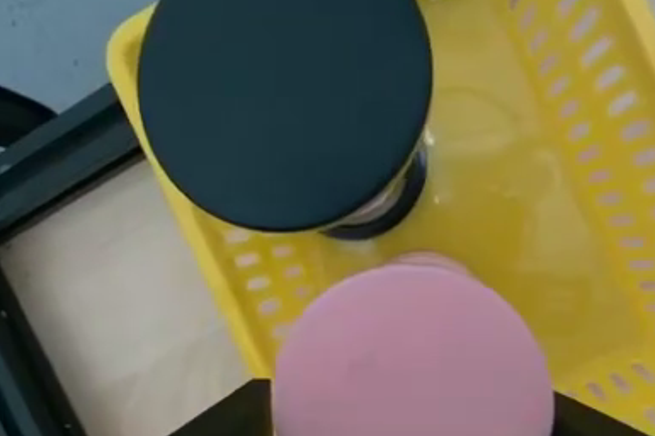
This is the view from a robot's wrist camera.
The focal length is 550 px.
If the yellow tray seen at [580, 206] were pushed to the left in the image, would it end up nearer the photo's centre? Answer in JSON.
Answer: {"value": "yes"}
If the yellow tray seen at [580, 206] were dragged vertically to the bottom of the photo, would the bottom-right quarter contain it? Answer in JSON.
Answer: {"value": "yes"}
